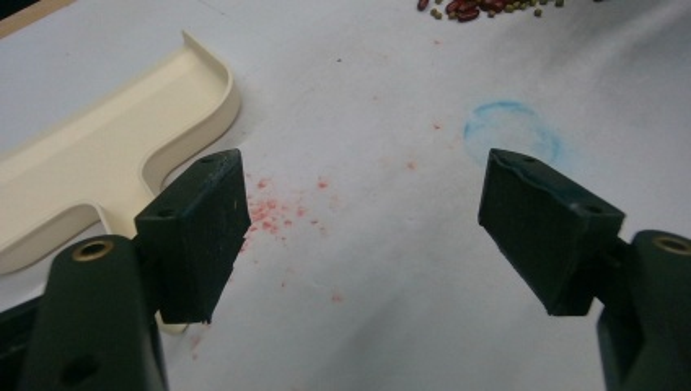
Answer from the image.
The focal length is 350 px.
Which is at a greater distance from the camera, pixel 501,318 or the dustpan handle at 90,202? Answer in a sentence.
Checking pixel 501,318 against the dustpan handle at 90,202, the farther from the camera turns out to be the dustpan handle at 90,202.

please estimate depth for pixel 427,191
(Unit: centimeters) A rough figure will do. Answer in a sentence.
From the lens, pixel 427,191 is about 17cm away.

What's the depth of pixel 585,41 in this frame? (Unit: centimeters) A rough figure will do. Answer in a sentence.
Pixel 585,41 is at a depth of 21cm.

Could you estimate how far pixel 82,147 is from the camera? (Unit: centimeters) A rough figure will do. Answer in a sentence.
Pixel 82,147 appears at a camera distance of 22cm.

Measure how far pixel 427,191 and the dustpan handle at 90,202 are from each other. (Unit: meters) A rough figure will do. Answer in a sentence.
The vector from pixel 427,191 to the dustpan handle at 90,202 has a length of 0.16m.

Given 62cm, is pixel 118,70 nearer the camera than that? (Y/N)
Y.

